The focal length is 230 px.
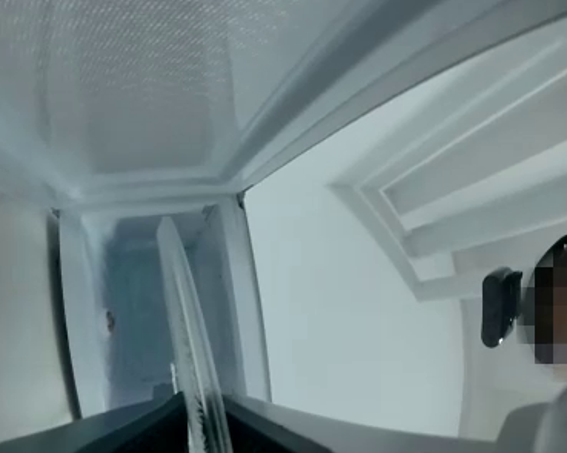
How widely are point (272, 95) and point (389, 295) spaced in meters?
1.015

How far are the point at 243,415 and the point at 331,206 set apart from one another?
91.8 cm

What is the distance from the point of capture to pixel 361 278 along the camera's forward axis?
0.918 meters

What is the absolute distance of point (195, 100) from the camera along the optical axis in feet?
0.423

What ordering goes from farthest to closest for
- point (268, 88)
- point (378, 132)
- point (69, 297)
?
1. point (378, 132)
2. point (69, 297)
3. point (268, 88)

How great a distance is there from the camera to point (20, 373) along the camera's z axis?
8.6 centimetres

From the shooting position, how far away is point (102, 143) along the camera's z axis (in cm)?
13.5

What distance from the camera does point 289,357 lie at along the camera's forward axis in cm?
65.5

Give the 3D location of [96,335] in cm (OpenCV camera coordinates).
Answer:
(-19.9, 11.3, 17.7)

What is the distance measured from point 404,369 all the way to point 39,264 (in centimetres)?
124.5

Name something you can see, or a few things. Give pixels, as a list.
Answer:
- plate [185,343]

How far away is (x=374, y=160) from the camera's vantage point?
0.903 m

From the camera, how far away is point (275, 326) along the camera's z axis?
2.184ft

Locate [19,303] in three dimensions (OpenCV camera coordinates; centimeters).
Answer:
(-23.6, 5.7, 11.4)

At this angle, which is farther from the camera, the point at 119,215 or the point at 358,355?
the point at 358,355

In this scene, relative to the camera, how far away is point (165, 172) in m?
0.210

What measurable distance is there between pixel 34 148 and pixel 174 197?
16.6 centimetres

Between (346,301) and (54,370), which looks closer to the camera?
(54,370)
